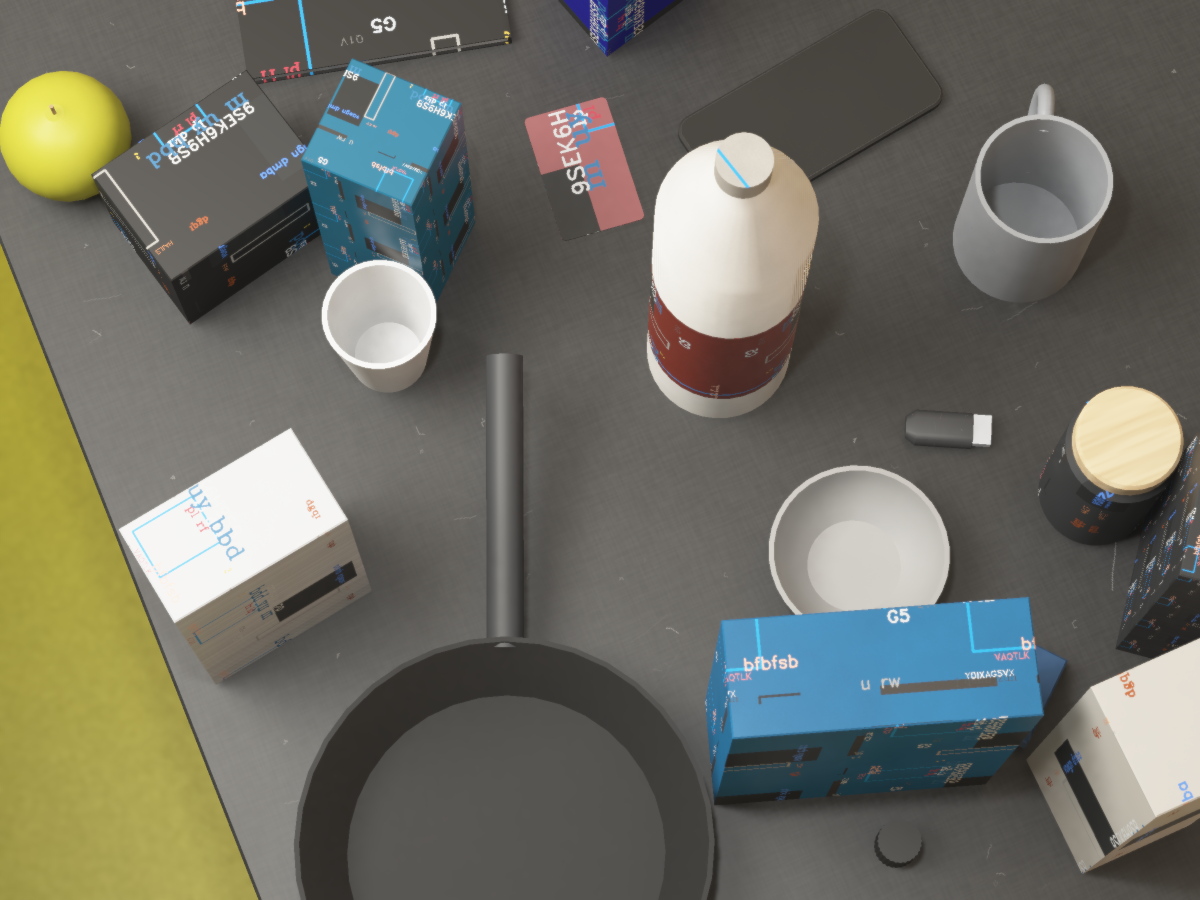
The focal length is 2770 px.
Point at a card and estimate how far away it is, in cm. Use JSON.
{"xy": [584, 169], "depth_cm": 174.3}
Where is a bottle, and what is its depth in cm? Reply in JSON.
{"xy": [728, 274], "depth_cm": 146.7}
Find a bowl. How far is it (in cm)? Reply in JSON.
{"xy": [858, 543], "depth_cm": 167.3}
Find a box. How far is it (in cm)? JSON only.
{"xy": [870, 699], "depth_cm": 142.5}
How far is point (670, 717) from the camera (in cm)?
160.2
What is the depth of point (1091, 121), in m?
1.754
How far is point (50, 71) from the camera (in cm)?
176.2
